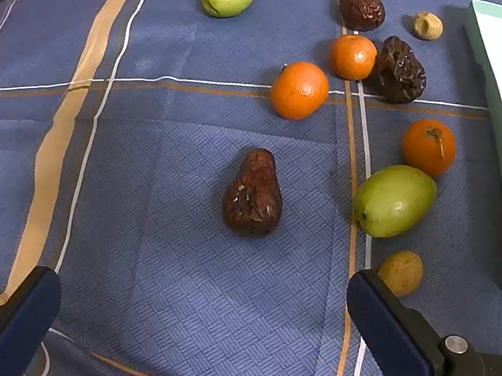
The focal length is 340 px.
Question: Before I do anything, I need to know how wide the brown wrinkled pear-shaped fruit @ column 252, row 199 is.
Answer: About 3.1 centimeters across.

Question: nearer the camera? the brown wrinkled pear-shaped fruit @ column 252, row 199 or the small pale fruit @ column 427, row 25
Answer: The brown wrinkled pear-shaped fruit, I think.

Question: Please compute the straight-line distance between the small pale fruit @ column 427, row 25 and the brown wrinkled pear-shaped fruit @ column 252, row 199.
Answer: approx 20.1 centimeters

